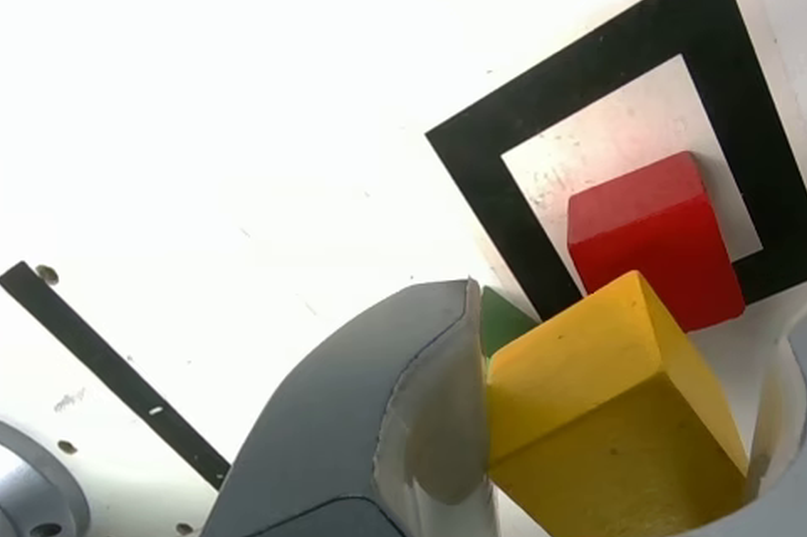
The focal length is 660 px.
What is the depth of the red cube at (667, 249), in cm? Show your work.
Real size ≈ 3.9 cm
Edge pixels: (584, 281), (719, 230)
Size in pixels = √((719 − 584)² + (281 − 230)²) = 144 px
Distance = focal length × real size / size in pixels = 660 × 3.9 / 144 = 17.9 cm
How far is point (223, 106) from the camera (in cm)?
21.6
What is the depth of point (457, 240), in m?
0.232
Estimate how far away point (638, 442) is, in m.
0.113
